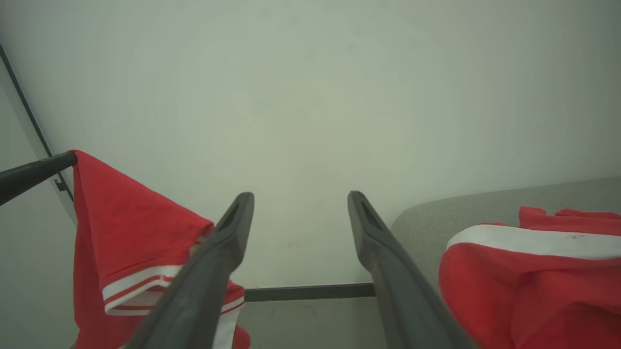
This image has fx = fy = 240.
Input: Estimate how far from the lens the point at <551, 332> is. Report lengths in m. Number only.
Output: 0.178
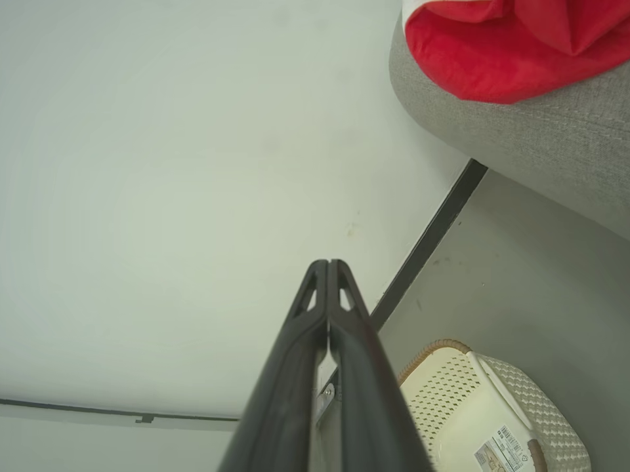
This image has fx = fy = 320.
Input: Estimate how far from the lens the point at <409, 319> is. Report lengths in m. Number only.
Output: 0.733
